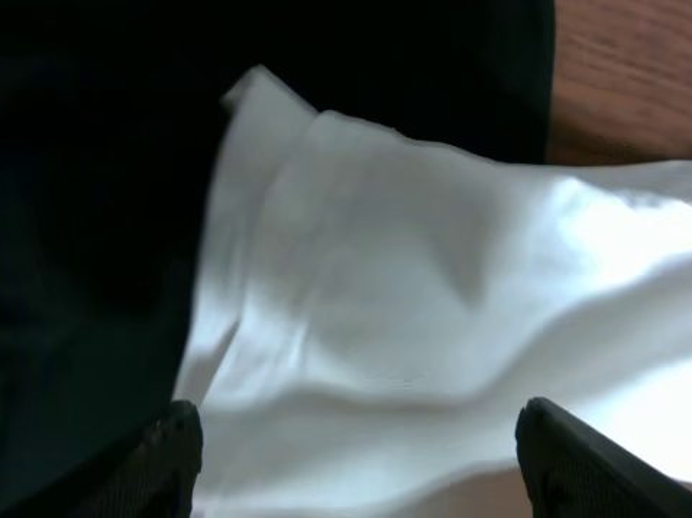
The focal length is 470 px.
I need to line up with the white garment located at [439, 284]. How far sideways? No need to be exact. Say it as you would aloud.
=> one inch right
fingers to the black garment located at [15, 219] how far
No need to be exact. Say it as you would aloud.
=> four inches
the depth at the white garment located at [439, 284]? No need to be exact. Say it as you would aloud.
=> seven inches
